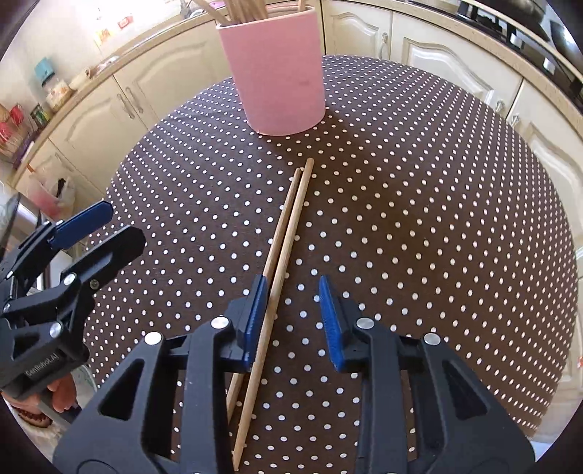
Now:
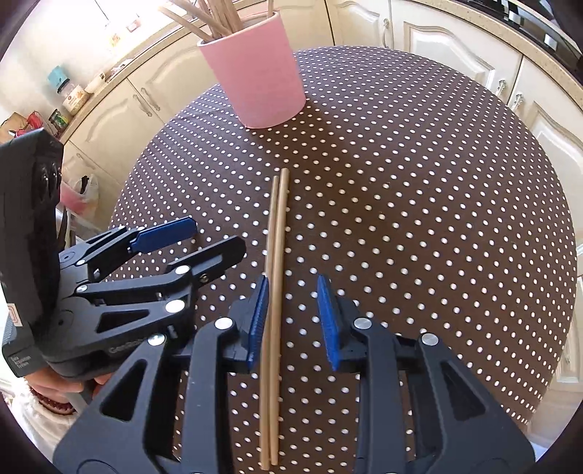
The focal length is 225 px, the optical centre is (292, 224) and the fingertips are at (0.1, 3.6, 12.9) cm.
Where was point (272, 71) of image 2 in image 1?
[296, 69]
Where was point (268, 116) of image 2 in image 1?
[286, 122]
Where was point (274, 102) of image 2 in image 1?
[294, 105]
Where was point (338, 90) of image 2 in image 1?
[358, 100]
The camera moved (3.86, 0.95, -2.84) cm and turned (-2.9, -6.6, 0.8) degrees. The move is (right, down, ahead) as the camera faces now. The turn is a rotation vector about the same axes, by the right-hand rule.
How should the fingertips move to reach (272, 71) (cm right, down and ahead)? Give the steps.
Match in image 1: (296, 69)
Lens distortion: too large to triangulate
Depth by eye ≈ 16.4 cm
Right of the camera ≈ -1.8 cm
Down from the camera ≈ -13.5 cm
From the fingertips = (right, down, depth) − fingertips = (-1.8, -13.5, 16.4) − (0.1, 3.6, 12.9) = (-1.9, -17.1, 3.5) cm
Between the fingers? no
